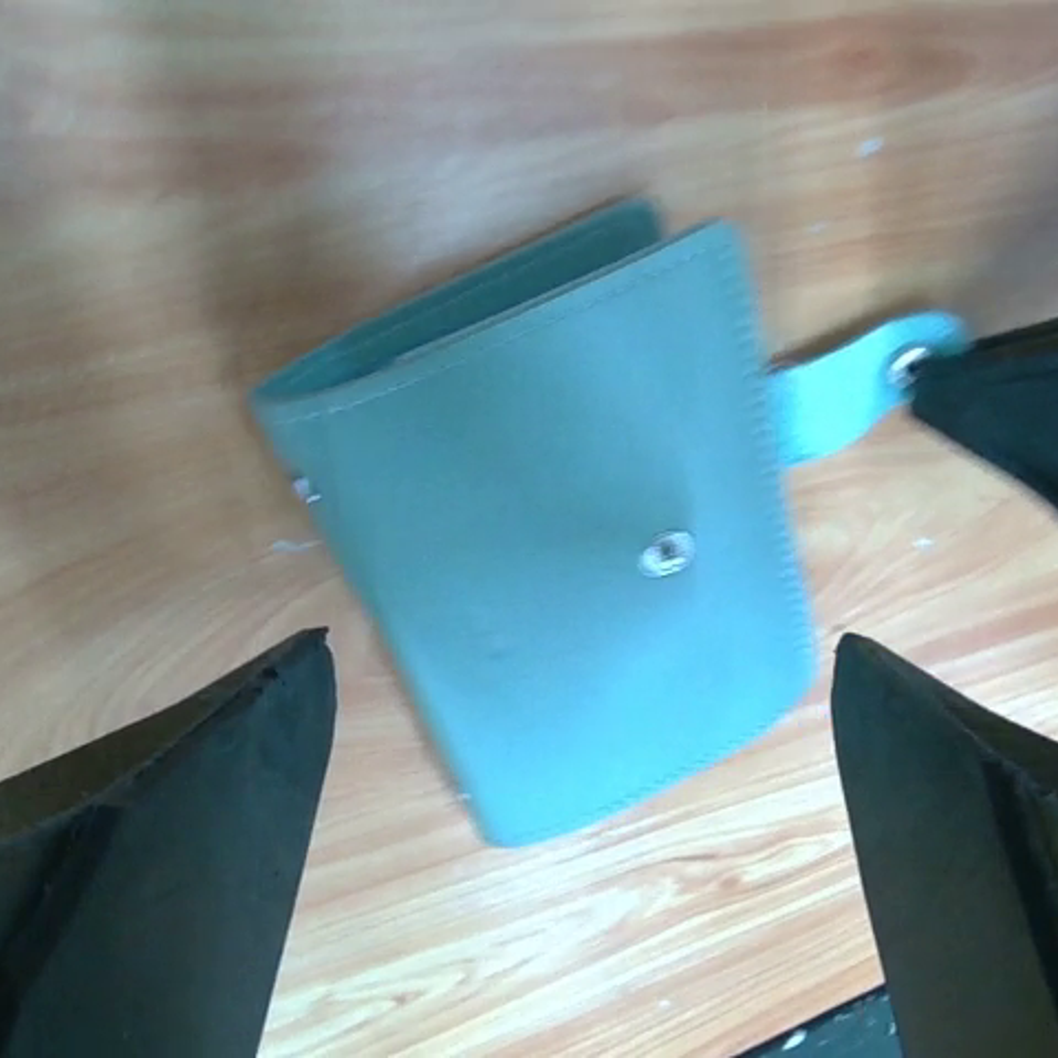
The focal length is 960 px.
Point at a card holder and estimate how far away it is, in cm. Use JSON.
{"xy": [523, 439], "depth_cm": 15.1}
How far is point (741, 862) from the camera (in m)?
0.25
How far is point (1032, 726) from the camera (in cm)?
27.6
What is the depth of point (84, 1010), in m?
0.07
